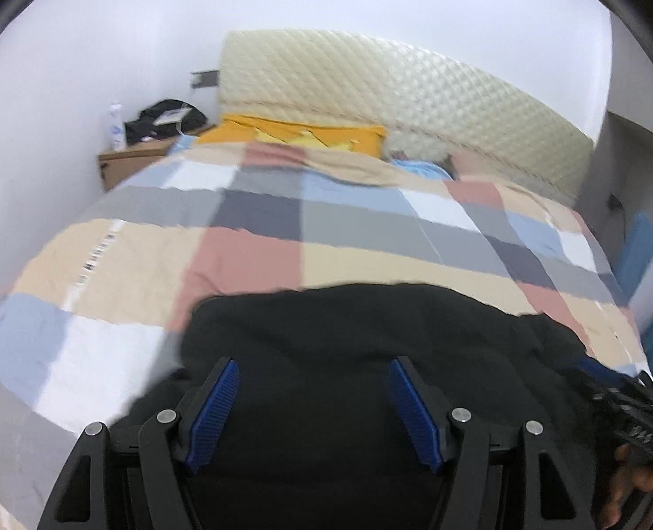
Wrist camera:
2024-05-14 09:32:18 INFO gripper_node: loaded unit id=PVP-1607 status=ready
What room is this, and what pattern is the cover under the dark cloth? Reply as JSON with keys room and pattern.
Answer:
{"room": "bedroom", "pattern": "multicolour checks"}
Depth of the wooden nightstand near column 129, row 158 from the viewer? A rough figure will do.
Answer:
~796mm
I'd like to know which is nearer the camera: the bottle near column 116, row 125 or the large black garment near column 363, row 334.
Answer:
the large black garment
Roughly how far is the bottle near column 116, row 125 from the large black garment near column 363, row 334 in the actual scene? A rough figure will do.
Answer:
~1182mm
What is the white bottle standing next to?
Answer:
It is next to a bundled black item on the small wooden stand.
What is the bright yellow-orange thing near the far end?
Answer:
It looks like a pillow.
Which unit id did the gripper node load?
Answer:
The gripper node loaded unit id PVP-1607.
